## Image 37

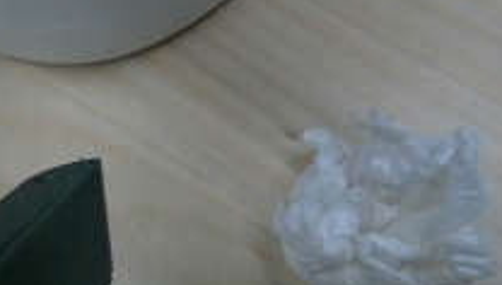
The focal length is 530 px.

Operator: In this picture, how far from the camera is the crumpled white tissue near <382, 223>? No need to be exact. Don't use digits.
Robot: one hundred seven millimetres
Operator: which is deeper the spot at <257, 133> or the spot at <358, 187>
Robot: the spot at <257, 133>
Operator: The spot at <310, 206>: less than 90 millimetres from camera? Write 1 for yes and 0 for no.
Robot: 0
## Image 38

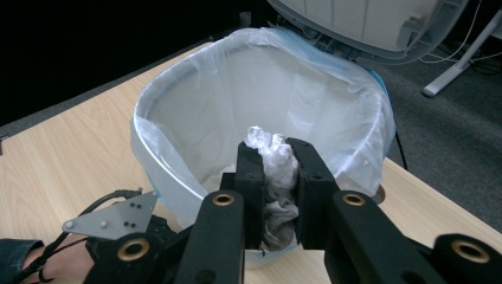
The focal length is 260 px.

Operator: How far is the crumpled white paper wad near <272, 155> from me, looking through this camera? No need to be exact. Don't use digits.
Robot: ninety-three millimetres
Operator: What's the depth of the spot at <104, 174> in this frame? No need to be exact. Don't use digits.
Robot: four hundred fifty-eight millimetres
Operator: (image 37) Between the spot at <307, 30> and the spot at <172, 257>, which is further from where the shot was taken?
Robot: the spot at <307, 30>
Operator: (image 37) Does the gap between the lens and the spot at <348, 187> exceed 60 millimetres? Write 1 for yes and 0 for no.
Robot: 1
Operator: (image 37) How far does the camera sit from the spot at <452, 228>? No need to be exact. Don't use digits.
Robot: one hundred millimetres
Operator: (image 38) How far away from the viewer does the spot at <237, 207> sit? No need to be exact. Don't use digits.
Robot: sixty-nine millimetres
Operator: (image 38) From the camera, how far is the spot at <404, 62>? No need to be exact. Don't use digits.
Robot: two hundred sixteen millimetres
